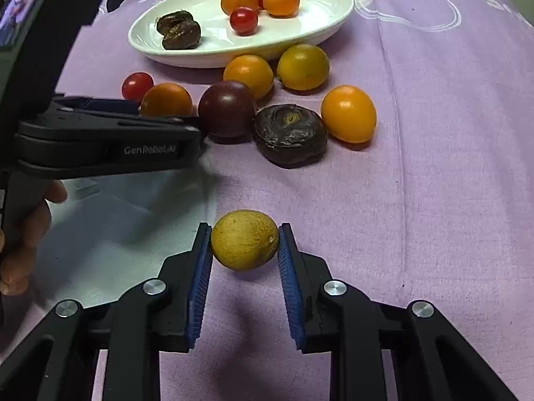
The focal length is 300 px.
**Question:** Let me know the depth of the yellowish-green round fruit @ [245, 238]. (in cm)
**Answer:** 10.5 centimetres.

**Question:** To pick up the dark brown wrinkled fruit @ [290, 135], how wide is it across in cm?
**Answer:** 4.4 centimetres.

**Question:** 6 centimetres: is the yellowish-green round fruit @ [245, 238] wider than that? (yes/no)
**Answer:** No.

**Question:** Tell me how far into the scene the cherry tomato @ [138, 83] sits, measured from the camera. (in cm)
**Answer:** 24.2 centimetres.

